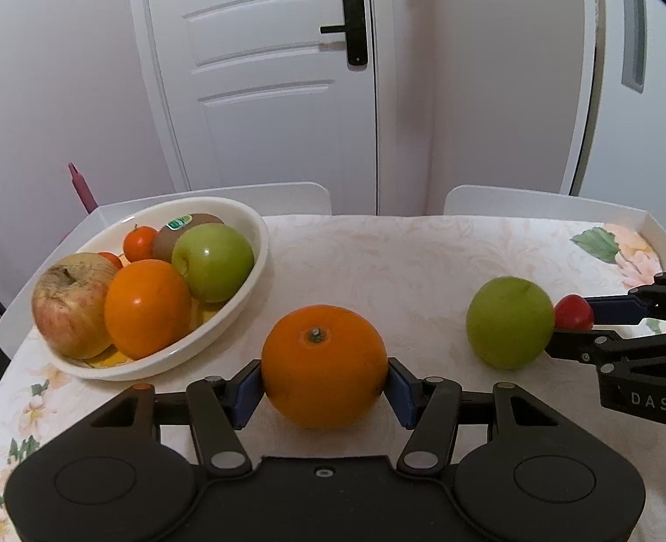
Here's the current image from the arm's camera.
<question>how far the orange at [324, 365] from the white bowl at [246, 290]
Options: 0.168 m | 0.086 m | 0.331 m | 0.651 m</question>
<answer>0.086 m</answer>
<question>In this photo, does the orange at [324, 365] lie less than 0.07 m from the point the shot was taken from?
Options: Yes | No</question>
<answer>No</answer>
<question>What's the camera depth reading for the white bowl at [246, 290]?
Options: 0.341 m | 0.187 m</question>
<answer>0.187 m</answer>
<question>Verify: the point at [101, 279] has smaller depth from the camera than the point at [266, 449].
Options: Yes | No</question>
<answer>No</answer>
